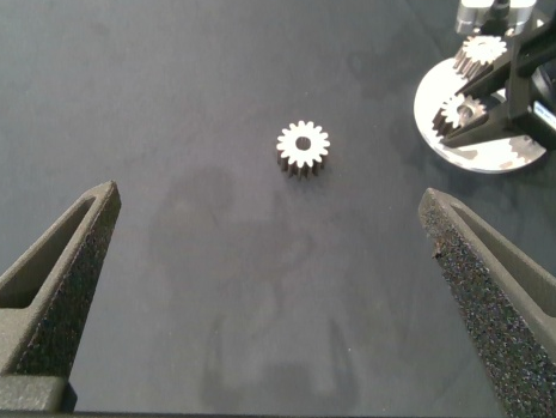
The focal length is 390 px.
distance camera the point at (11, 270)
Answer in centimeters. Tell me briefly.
Approximately 7.8 cm.
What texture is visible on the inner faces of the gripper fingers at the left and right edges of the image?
A rough, speckled, grainy texture.
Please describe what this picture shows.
A pair of open gripper fingers faces a dark surface on which a small toothed gear stands, while another black gripper and further gears appear over a white round object at the upper right.
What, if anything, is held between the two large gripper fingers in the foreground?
Nothing.
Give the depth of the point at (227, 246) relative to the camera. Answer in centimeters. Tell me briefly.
Roughly 37.6 cm from the viewpoint.
